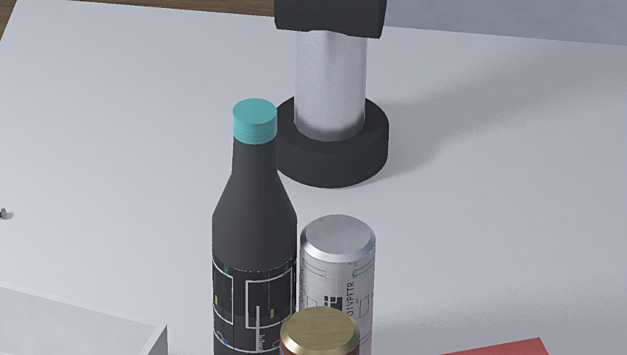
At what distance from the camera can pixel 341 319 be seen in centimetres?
154.9

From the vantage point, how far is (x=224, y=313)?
1651 millimetres

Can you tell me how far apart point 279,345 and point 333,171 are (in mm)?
242

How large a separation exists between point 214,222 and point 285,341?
0.124 m

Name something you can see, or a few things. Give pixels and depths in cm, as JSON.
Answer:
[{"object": "bottle", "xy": [253, 241], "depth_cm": 160.2}]

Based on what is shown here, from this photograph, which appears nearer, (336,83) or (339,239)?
(339,239)

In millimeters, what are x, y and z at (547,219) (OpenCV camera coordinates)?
(187, 33, 1858)

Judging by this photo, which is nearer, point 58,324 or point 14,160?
point 58,324

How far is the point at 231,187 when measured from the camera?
5.250ft

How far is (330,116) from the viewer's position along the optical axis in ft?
6.111

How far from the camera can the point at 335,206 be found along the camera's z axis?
6.124 ft

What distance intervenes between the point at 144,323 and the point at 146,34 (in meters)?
0.474

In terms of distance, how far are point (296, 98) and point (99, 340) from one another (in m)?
0.308

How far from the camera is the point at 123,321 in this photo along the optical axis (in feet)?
5.418

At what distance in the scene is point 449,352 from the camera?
172.9 centimetres

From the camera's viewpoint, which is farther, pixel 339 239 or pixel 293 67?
pixel 293 67

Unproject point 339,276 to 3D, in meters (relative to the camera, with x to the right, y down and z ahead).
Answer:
(0.018, 0.068, 1.610)

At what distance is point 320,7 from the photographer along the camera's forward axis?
5.876 feet
